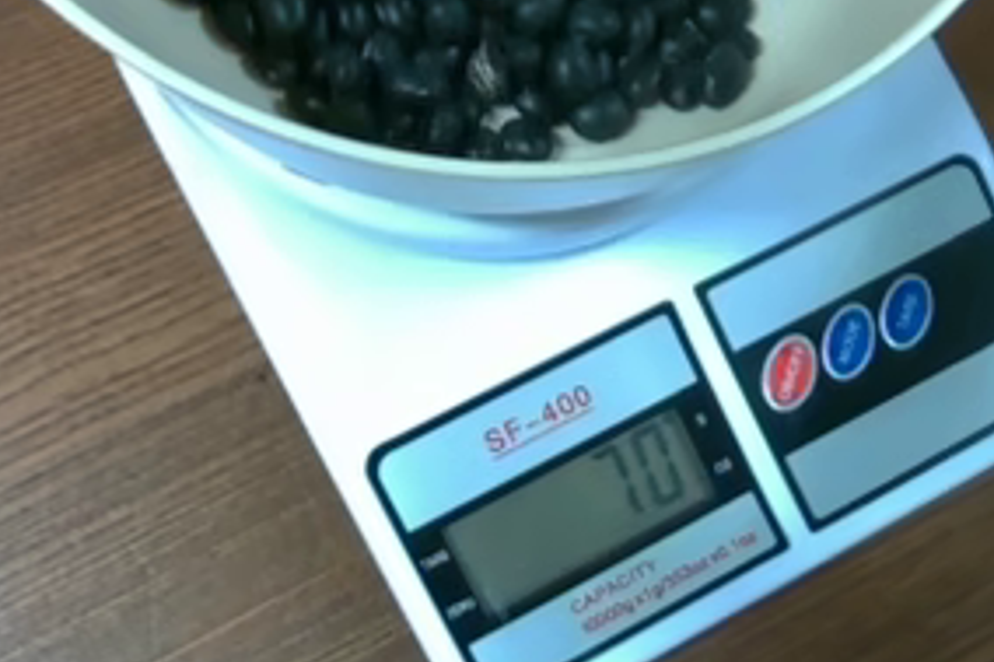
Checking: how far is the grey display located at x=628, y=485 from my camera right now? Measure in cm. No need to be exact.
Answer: The depth is 22 centimeters.
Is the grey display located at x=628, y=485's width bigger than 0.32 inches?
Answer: yes
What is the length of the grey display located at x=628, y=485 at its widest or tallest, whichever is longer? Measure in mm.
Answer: Around 51 millimeters long.
